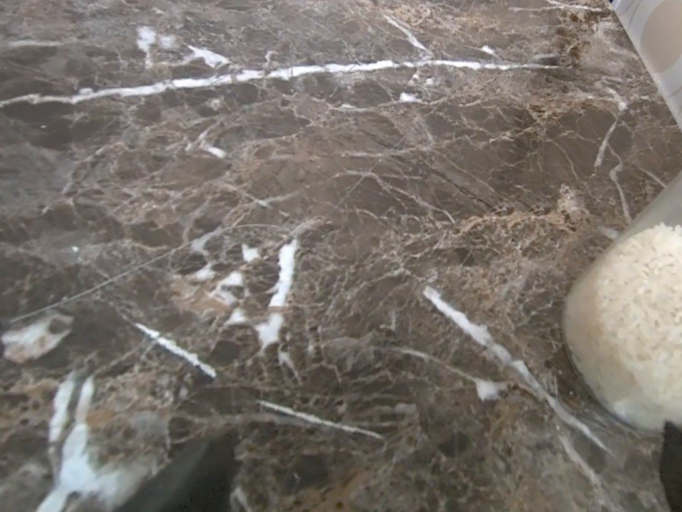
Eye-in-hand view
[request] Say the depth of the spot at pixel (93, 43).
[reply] 0.227 m
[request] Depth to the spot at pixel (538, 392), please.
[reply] 0.162 m
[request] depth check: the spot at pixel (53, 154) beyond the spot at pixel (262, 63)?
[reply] no
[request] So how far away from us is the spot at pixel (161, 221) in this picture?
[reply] 0.187 m
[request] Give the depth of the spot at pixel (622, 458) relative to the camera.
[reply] 0.152 m
